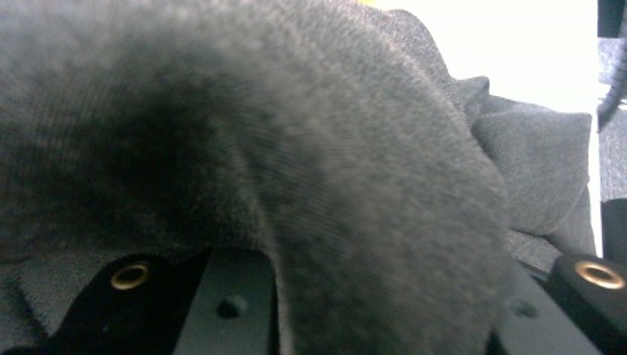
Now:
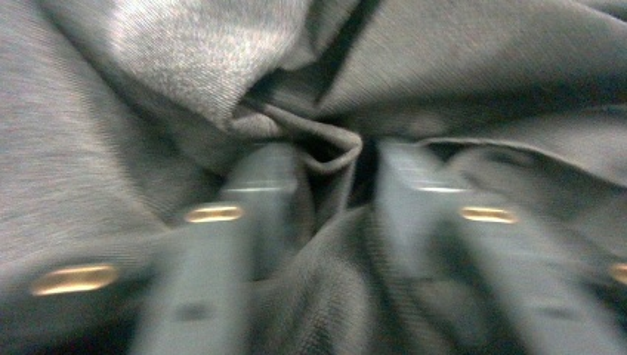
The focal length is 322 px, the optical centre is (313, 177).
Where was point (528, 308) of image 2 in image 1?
out of view
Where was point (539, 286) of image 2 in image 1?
out of view
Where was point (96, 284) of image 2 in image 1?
out of view
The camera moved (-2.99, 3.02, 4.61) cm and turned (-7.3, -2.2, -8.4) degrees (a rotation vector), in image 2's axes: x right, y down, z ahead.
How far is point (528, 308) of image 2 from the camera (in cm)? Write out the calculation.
In image 1: out of view, so can't triangulate
Estimated depth ≈ 5.4 cm
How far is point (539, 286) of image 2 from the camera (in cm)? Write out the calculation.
In image 1: out of view, so can't triangulate
Estimated depth ≈ 5.8 cm
